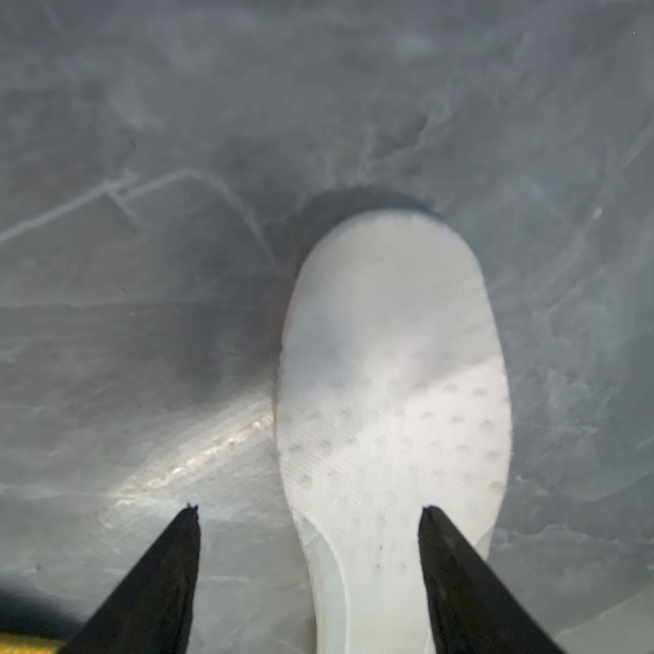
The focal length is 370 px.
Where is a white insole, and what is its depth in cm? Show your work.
Location: (392, 423)
Endpoints: (276, 432), (510, 432)
Apparent size = 510 - 276 = 234 px
Real size ≈ 8.5 cm
Distance = focal length × real size / apparent size = 370 × 8.5 / 234 = 13.4 cm
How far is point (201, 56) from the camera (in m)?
0.095
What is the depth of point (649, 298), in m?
0.134
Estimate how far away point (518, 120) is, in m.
0.109
